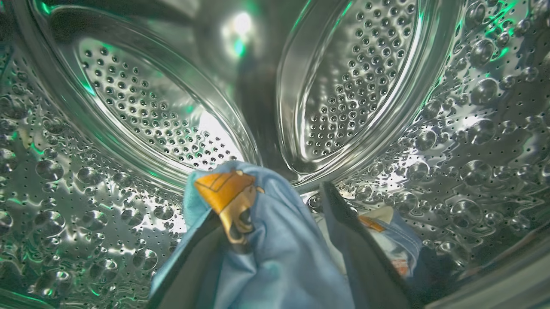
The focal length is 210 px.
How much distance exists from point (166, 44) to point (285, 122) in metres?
0.17

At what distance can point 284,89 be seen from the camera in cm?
25.7

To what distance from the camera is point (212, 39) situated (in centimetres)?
22.3

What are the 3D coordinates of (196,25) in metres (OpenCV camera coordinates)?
(-0.082, -0.146, 0.215)

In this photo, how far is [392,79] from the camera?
0.27 m

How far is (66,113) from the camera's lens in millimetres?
231

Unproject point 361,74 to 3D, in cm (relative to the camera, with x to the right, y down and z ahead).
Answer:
(11.1, -11.6, 26.8)

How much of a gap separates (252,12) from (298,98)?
106 millimetres

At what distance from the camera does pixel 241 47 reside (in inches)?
8.95

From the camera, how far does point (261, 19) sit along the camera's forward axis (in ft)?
0.70

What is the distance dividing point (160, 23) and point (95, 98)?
12.6 cm

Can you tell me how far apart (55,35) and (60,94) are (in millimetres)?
63

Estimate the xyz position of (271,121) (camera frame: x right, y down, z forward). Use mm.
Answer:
(-4, -57, 278)

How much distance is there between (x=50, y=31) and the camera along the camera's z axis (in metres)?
0.20

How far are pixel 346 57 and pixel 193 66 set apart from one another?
0.606ft

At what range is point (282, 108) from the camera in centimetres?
26.9

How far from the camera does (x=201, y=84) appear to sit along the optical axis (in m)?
0.26
